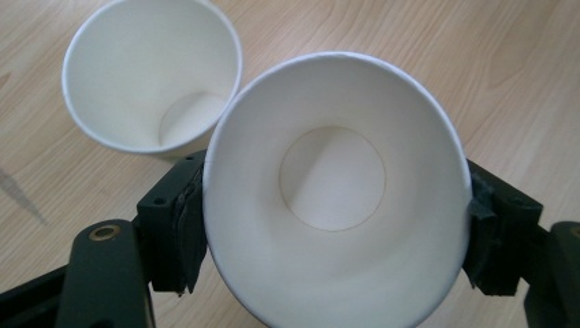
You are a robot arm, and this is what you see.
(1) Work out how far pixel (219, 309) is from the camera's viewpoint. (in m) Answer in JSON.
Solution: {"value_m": 0.170}
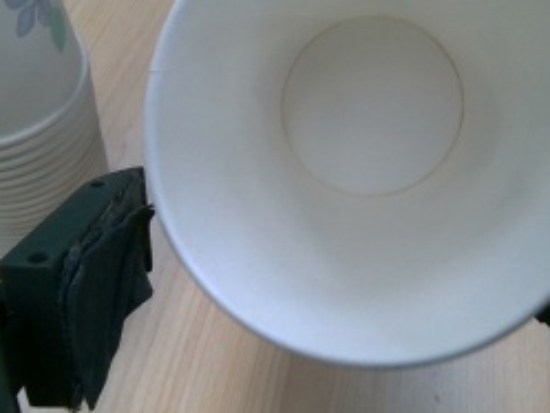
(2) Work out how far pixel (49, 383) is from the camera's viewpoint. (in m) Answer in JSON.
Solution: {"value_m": 0.076}
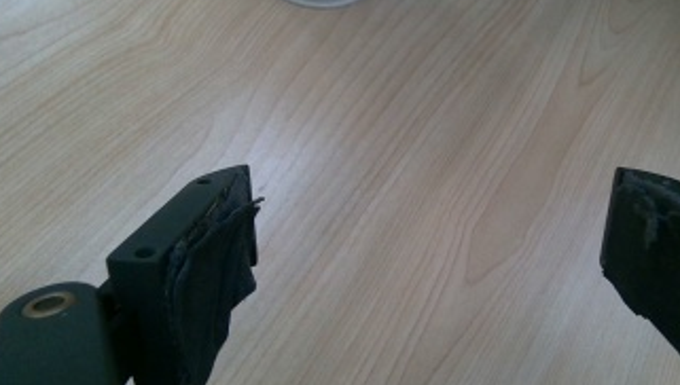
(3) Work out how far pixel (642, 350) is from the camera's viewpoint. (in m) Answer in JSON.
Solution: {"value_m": 0.190}
